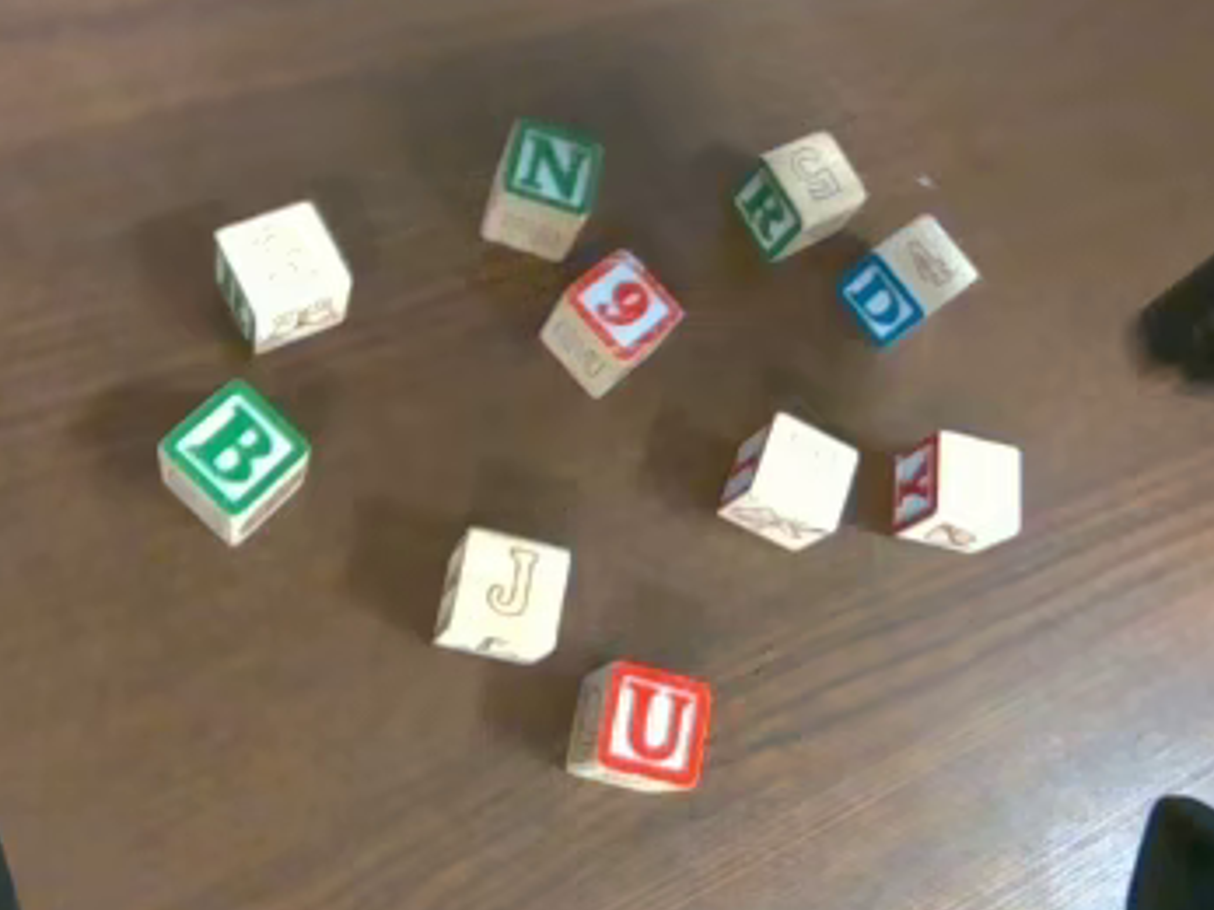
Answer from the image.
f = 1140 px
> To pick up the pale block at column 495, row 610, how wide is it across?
1.3 in
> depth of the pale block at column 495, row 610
12.5 in
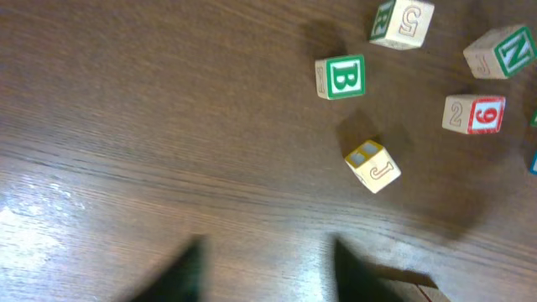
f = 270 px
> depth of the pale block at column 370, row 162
9.0 in
